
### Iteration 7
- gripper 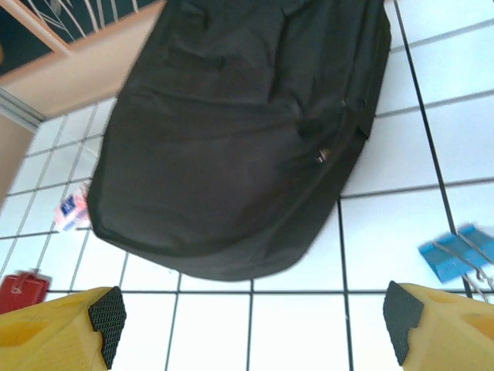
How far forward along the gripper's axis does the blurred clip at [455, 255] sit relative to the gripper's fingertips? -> about 0.130 meters

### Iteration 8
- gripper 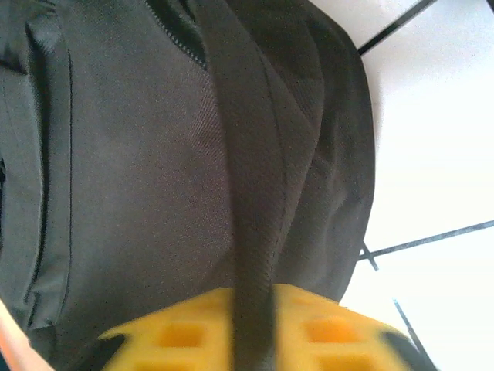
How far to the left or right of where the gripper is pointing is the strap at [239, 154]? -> 0.004 meters left

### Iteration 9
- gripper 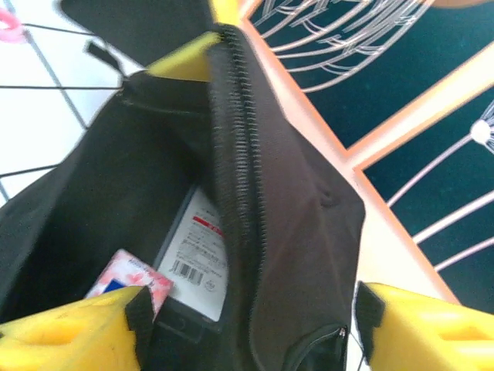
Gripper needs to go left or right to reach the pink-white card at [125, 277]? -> left

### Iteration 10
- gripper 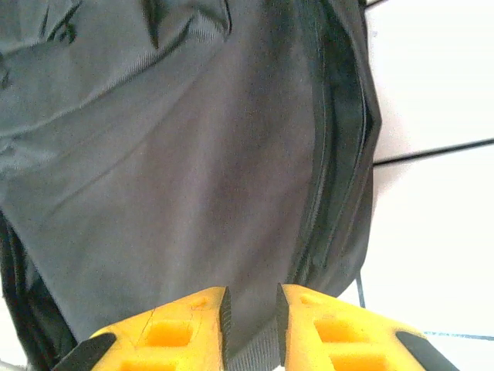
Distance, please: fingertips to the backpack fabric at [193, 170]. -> about 0.130 meters
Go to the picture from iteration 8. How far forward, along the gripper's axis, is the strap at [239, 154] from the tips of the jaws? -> about 0.011 meters
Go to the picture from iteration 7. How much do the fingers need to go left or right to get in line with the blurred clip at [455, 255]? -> 0.168 meters right
